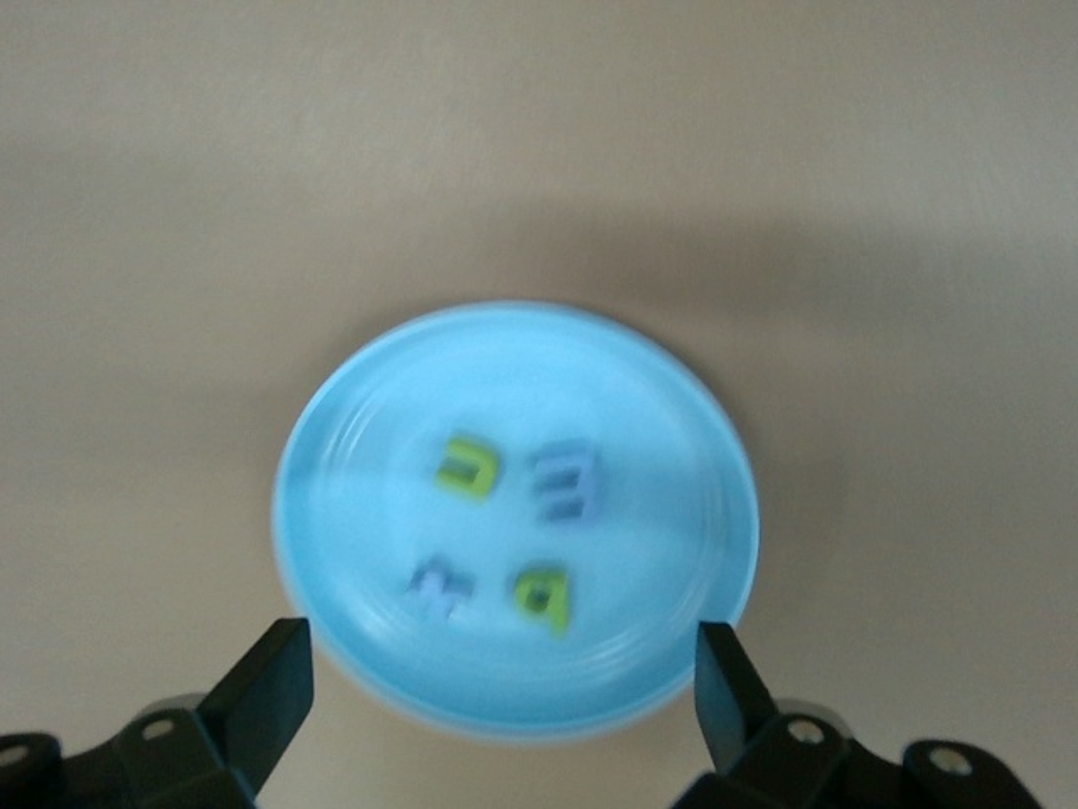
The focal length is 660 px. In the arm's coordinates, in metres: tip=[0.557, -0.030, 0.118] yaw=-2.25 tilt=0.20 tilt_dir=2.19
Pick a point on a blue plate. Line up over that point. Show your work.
Blue plate: pixel (514, 501)
Where the gripper would land: (534, 476)
Error right in the image: about -0.009 m
Error up in the image: about -0.013 m
Image right, in the arm's axes = (cos(yaw), sin(yaw)) = (cos(-2.25), sin(-2.25)) = (-0.628, -0.778)
Image up, in the arm's axes = (-sin(yaw), cos(yaw)) = (0.778, -0.628)
Move = error right * image right + error up * image up = -0.009 * (-0.628, -0.778) + (-0.013) * (0.778, -0.628) = (-0.004, 0.015) m
New position = tip + move = (0.557, -0.030) + (-0.004, 0.015) = (0.553, -0.015) m
Distance to move = sqrt((-0.004)^2 + 0.015^2) = 0.016 m
Lined up before moving (within 0.02 m)? 0.016 < 0.02, so yes
